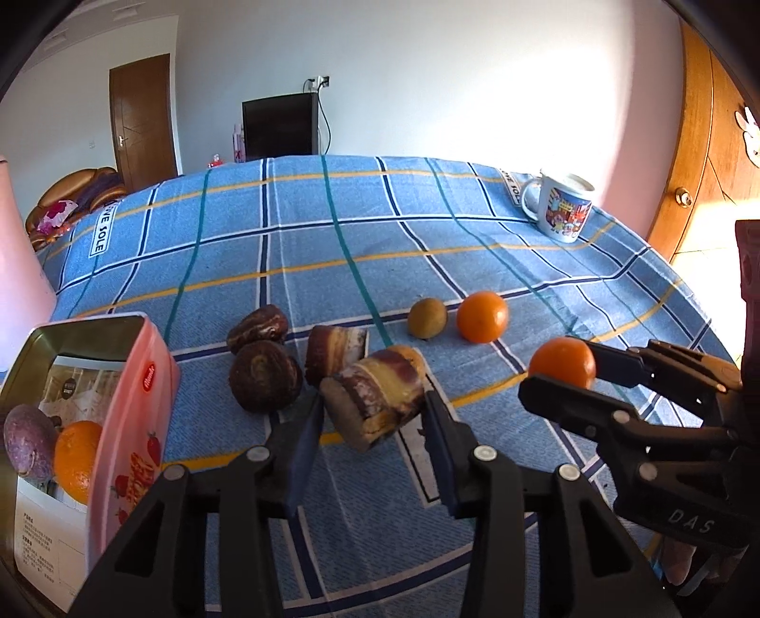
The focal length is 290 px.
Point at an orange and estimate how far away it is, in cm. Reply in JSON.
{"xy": [484, 312], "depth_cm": 17.9}
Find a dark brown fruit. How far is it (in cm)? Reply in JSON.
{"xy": [265, 376], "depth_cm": 13.6}
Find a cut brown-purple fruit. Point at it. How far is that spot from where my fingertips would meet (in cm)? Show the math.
Where the fingertips would meet: at (371, 401), depth ≈ 13.1 cm
Cut brown-purple fruit: at (375, 395), depth ≈ 10.0 cm
Forward = object depth - fingertip depth = 10.0 - 13.1 = -3.1 cm
Right of the fingertips ≈ 0.2 cm
Down from the fingertips ≈ -1.0 cm
Total distance = sqrt(forward^2 + right^2 + down^2) = sqrt((-3.1)^2 + 0.2^2 + (-1.0)^2) = 3.3 cm
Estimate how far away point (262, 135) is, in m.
1.48
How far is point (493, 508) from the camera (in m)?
0.05
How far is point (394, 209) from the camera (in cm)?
33.4
